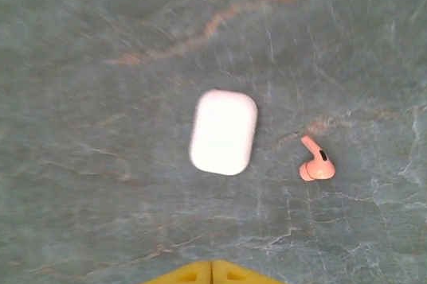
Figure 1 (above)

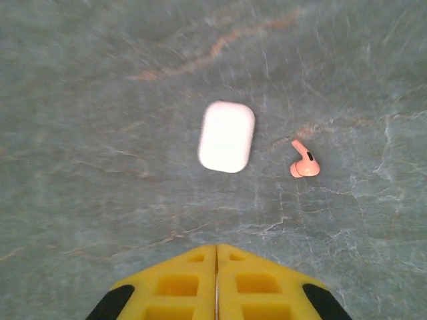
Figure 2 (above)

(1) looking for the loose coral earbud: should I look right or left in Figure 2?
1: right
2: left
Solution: 1: right
